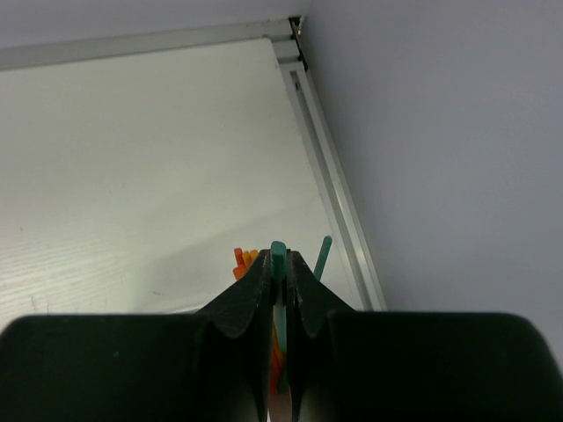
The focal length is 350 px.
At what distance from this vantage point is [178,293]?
31.3cm

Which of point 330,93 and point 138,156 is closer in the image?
point 138,156

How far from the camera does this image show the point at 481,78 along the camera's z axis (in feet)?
0.711

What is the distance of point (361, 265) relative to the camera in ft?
1.217

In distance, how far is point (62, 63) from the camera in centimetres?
33.8

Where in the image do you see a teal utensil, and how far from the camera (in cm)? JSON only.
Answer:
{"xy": [279, 251], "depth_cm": 13.6}

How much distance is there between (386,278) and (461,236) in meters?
0.128

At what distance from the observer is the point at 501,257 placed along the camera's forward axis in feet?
0.763

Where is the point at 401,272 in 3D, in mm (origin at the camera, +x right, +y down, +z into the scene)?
(124, 63, 348)

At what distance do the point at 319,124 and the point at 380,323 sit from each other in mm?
386

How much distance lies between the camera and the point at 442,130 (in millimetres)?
257

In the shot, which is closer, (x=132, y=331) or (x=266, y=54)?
(x=132, y=331)

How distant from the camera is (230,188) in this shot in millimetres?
344

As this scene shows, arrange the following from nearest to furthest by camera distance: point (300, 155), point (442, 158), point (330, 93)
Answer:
point (442, 158)
point (300, 155)
point (330, 93)

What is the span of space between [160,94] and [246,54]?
0.106 m

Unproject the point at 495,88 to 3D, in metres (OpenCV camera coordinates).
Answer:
(0.133, -0.074, 0.209)

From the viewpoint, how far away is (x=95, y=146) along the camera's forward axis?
32.6cm

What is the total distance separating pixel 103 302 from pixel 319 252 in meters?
0.202
